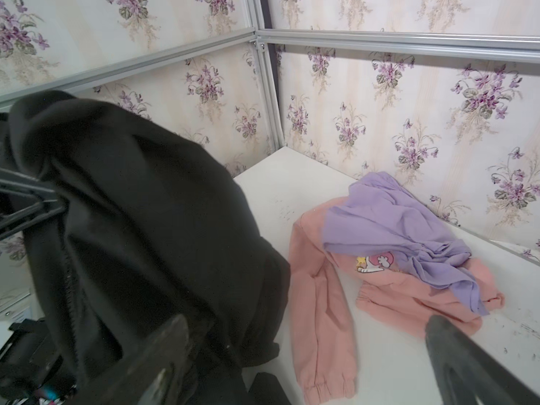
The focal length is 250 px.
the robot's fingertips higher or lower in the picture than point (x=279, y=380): higher
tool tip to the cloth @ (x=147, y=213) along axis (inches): 3
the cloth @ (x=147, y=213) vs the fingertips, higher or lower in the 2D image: higher
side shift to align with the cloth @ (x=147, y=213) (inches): 4 to the left
